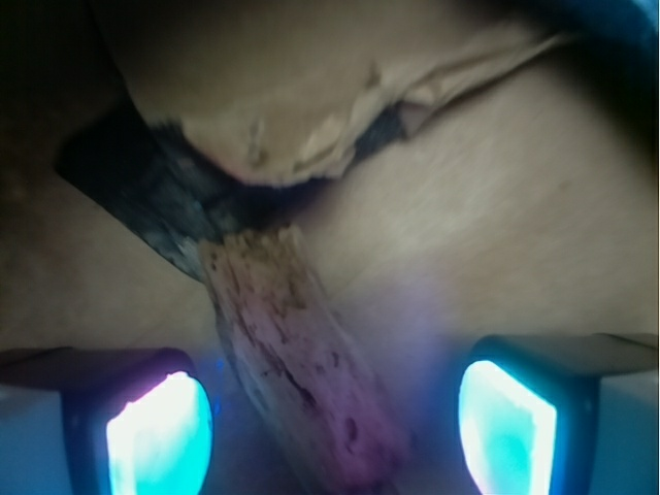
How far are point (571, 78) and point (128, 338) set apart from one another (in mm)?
115

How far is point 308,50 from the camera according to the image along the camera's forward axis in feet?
0.23

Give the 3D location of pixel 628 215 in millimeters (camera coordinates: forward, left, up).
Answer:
(65, -66, 8)

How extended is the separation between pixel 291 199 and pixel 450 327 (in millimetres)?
43

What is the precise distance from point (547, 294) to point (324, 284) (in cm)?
4.6

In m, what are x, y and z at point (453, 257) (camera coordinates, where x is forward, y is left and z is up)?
(0.070, -0.029, -0.001)

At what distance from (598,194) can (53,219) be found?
0.412ft

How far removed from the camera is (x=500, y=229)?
0.07 metres

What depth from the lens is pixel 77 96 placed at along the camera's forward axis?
0.08m

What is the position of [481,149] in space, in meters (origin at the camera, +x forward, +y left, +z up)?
(0.069, -0.035, 0.021)

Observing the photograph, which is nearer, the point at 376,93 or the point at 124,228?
the point at 376,93

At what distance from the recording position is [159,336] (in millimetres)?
78

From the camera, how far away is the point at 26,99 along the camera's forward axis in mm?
82

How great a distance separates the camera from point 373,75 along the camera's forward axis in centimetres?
6.2

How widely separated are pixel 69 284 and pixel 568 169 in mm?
117

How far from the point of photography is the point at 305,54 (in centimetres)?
7.0

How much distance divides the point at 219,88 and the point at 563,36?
73mm

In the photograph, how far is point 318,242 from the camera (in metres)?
0.07

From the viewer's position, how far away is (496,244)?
69mm

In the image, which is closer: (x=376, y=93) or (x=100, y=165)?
(x=376, y=93)
